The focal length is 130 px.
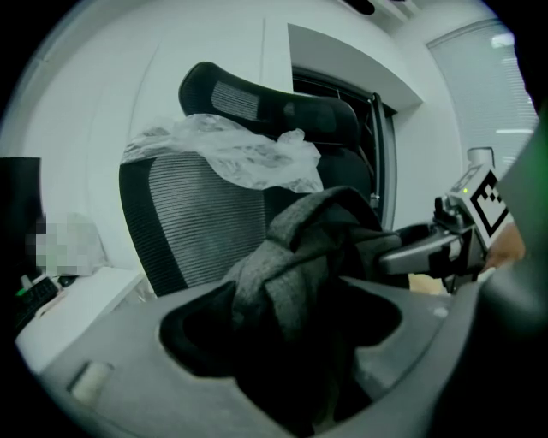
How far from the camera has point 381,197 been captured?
0.84m

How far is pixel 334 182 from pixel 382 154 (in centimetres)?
92.4

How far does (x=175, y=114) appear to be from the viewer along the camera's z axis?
11.5cm

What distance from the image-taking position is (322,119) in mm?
228

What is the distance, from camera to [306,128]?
0.778 feet

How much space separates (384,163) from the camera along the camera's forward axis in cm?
76.8

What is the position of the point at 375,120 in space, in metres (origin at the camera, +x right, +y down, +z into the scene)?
(0.765, -0.771, 0.725)

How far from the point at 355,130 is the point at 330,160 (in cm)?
10.3

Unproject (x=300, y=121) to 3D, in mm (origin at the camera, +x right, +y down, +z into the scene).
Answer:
(44, -195, 225)

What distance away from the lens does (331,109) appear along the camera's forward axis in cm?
22.3

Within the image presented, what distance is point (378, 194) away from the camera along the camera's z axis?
855mm

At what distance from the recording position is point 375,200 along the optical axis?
33.38 inches

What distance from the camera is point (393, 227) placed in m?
1.11

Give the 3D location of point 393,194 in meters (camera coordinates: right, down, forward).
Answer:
(1.161, -0.234, 1.038)
